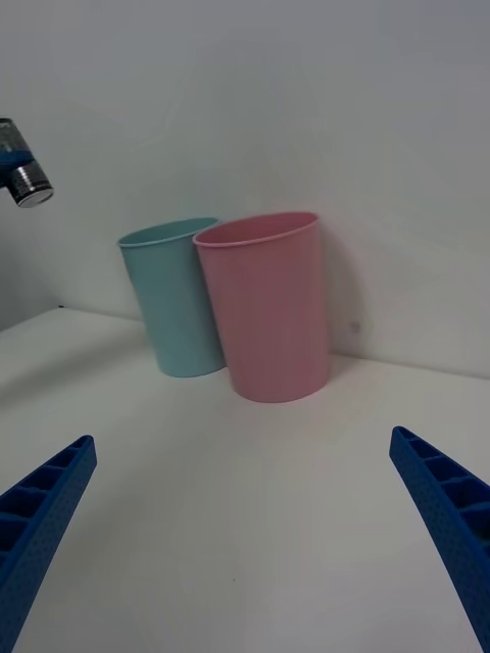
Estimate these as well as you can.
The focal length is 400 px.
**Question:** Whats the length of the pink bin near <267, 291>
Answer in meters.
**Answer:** 0.27 m

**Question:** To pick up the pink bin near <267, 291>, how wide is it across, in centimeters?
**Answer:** 14 cm

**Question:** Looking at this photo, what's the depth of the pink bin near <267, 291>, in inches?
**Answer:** 18 in

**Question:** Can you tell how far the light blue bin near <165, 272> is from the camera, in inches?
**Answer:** 22 in

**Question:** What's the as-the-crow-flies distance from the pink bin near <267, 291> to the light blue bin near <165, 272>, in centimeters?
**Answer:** 17 cm

